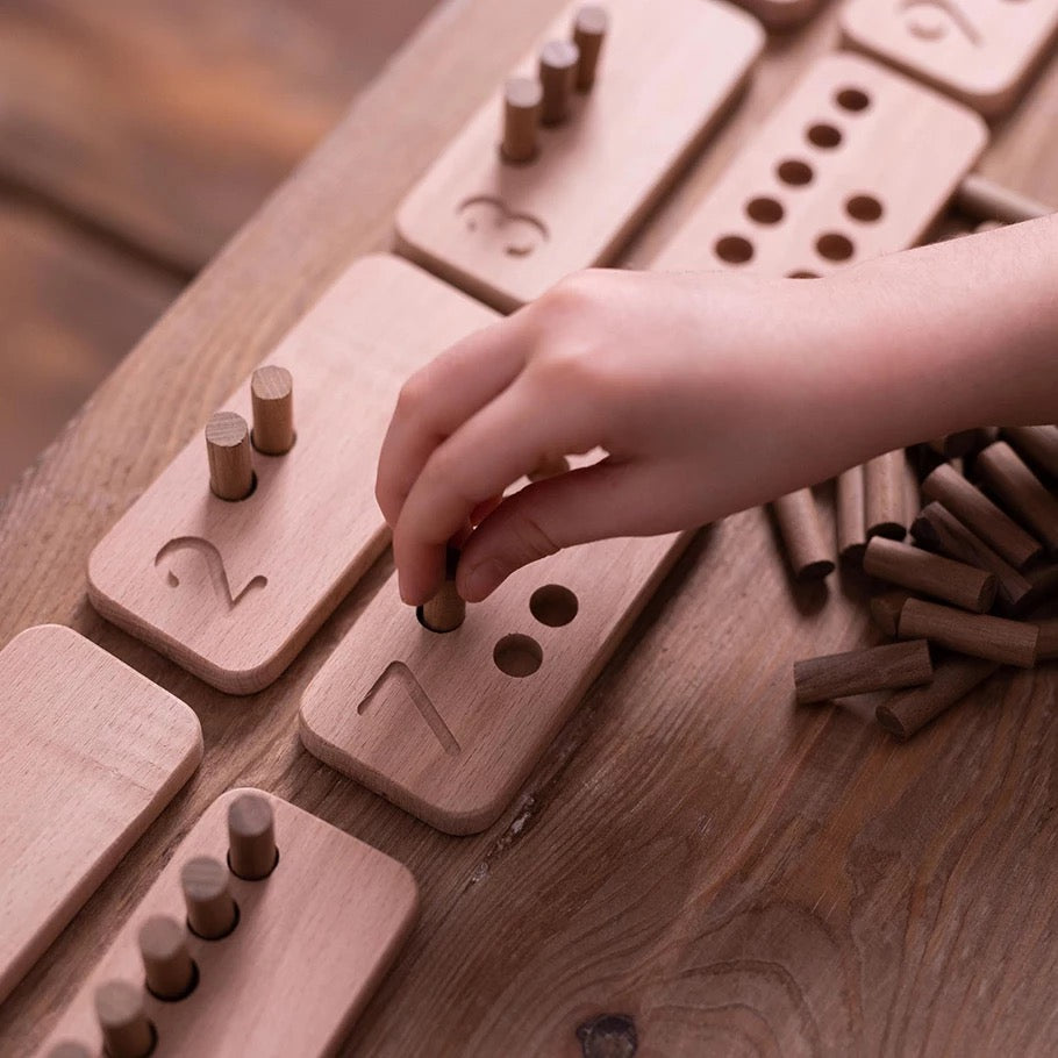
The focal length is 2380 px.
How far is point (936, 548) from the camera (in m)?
0.534
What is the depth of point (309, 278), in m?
0.587
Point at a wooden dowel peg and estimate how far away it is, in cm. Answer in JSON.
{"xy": [970, 633], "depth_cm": 52.0}
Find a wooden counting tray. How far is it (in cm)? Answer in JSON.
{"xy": [298, 497], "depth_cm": 53.5}
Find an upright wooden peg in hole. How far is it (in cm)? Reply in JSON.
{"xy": [251, 837], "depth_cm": 47.3}
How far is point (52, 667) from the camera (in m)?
0.507
